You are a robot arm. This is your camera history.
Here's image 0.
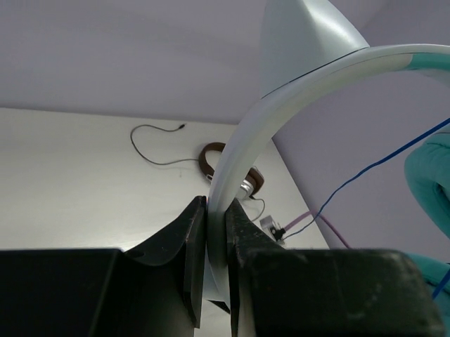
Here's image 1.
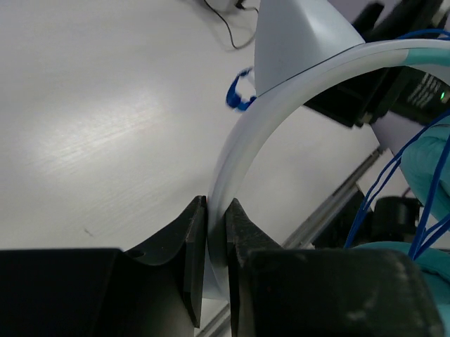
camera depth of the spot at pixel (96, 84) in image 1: 0.367 m.
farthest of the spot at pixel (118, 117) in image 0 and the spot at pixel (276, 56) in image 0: The spot at pixel (118, 117) in image 0.
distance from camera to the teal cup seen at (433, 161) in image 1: 0.131 m.
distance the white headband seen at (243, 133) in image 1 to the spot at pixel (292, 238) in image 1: 0.409 m.
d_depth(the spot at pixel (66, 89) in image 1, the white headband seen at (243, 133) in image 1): 0.227 m.
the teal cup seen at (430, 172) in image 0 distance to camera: 0.133 m.
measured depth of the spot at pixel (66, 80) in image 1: 0.347 m.
